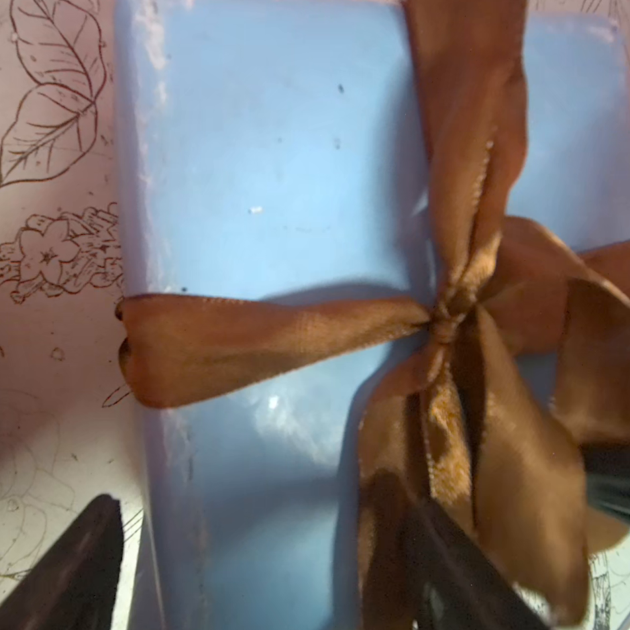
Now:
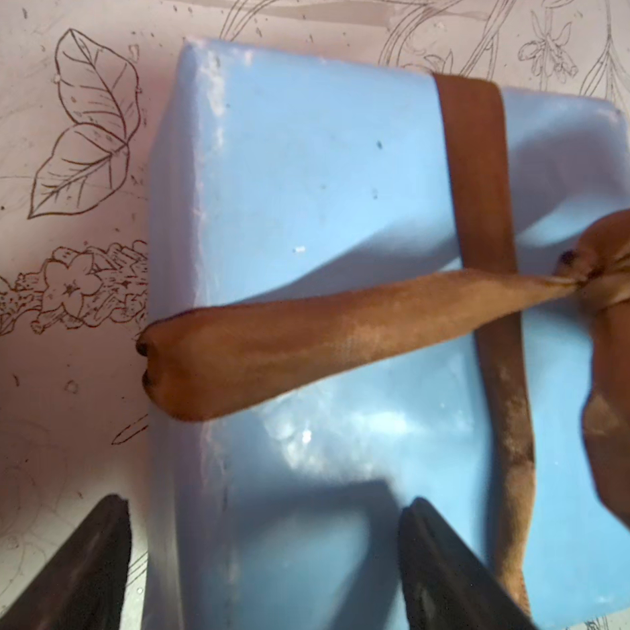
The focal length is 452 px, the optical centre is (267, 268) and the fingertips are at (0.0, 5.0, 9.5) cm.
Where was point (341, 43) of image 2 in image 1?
out of view
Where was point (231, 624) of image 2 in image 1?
[203, 588]
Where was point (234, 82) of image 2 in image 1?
[174, 29]
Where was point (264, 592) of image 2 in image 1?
[233, 555]
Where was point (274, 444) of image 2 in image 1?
[240, 411]
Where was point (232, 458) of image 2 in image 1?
[195, 428]
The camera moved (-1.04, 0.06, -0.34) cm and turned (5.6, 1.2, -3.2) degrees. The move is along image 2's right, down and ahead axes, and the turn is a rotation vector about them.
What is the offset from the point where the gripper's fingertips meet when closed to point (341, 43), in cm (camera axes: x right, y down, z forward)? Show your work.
Match in image 1: out of view, so can't triangulate
Depth: about 20.0 cm
Right of the camera: about 3.3 cm
Down from the camera: about -9.3 cm
Offset = (right, down, depth) - fingertips = (3.3, -9.3, 20.0) - (0.0, 5.0, 9.5) = (3.3, -14.3, 10.5) cm
If I closed now, would that point be between the fingertips? no
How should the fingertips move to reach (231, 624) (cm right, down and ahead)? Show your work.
Match in image 1: (203, 588)
Lens distortion: small
With the camera's turn undone = (203, 588) rotated by (-5.6, -1.2, 3.2) degrees = (167, 656)
Parallax in x = 167 - 231 = -64 px
Pixels from centre = 167 - 267 = -100 px
Depth = (focal length * move right - pixels from centre * move ahead) / parallax = (452 * (-1.04) - (-100) * (-0.34)) / (-64) = (-470.08 - 34) / (-64) = -504.08 / (-64) = 7.9 cm
Right of the camera: about -0.6 cm
Down from the camera: about 5.8 cm
Offset = (right, down, depth) - fingertips = (-0.6, 5.8, 7.9) - (0.0, 5.0, 9.5) = (-0.6, 0.8, -1.6) cm
If I closed now, would that point be between the fingertips? yes
